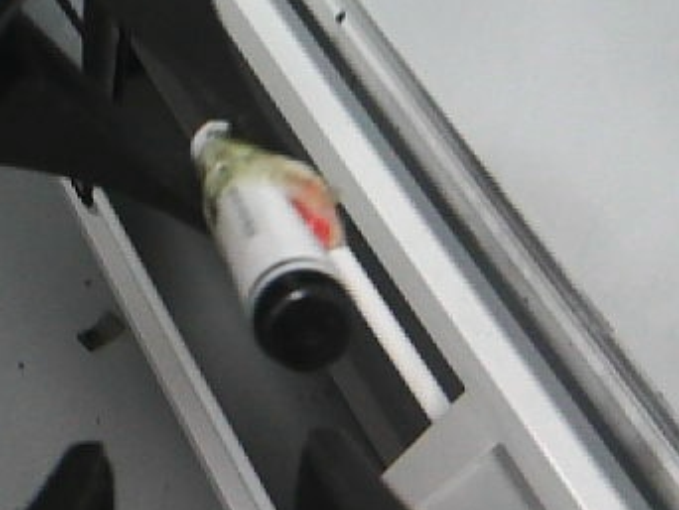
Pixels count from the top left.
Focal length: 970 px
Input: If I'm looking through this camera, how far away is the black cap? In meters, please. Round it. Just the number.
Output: 0.14
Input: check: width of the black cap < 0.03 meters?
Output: Yes.
